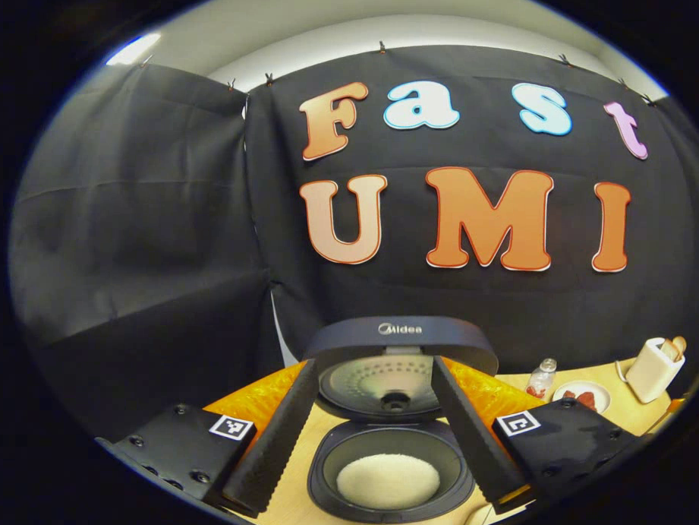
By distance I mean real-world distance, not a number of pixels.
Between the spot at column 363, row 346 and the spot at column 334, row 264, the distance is 642 millimetres.
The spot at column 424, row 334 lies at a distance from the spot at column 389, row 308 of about 577 millimetres.
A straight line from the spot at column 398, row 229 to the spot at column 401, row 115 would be 418 millimetres long.
